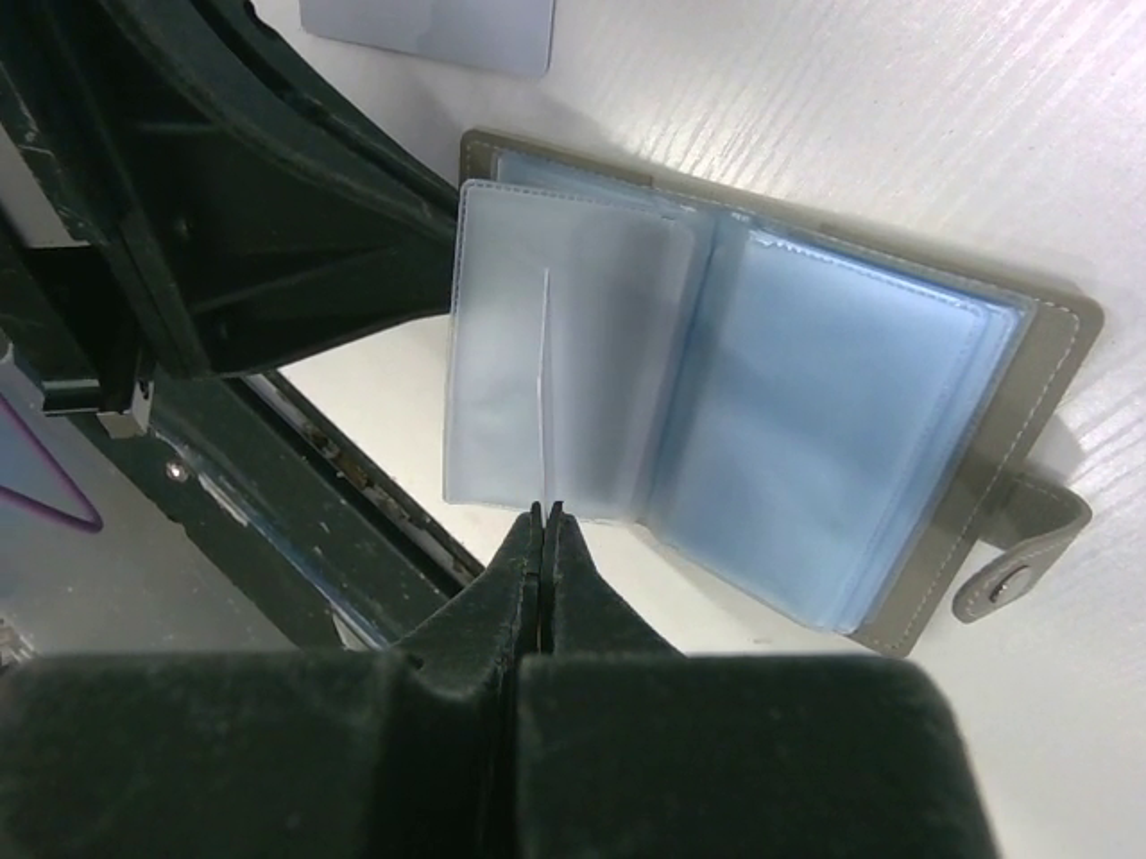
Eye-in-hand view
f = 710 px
Before I do anything, I need to know how wide the wallet located at [813, 398] is. Answer: That'd be about 0.098 m.
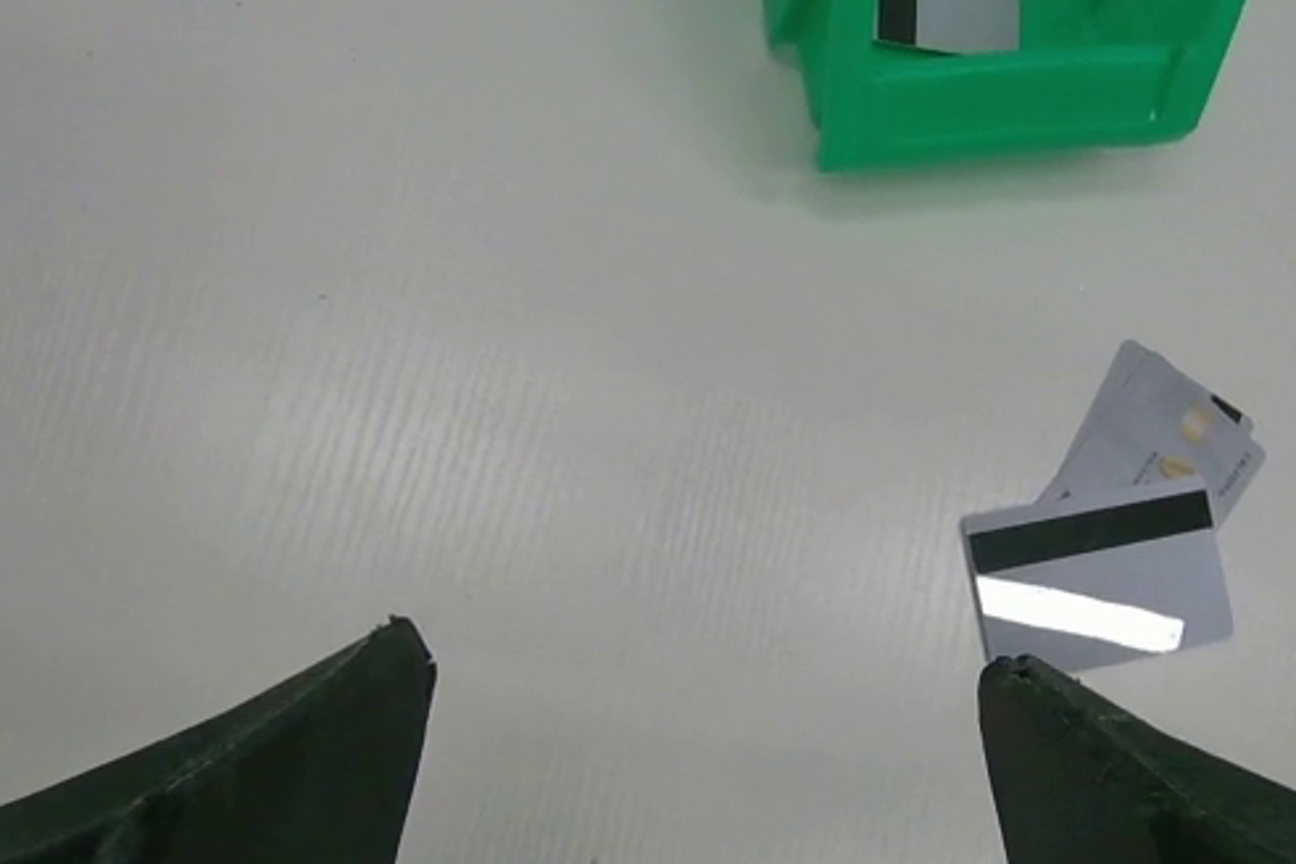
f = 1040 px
Before I do anything, I need to know how wide the card located at [1099, 580] is. Answer: That'd be about 0.052 m.
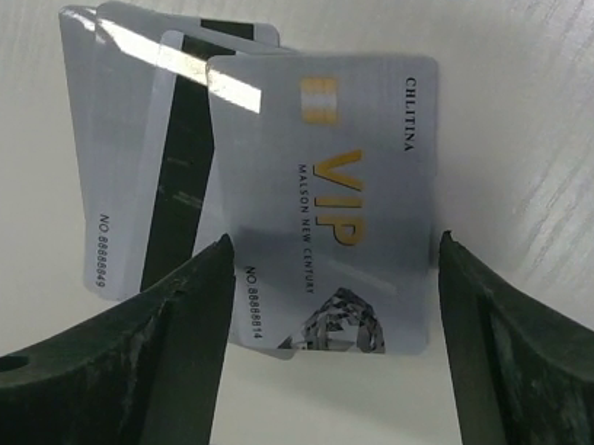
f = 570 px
Before I do anything, I need to know how wide the credit card located at [326, 138] is. Answer: That'd be about 0.055 m.
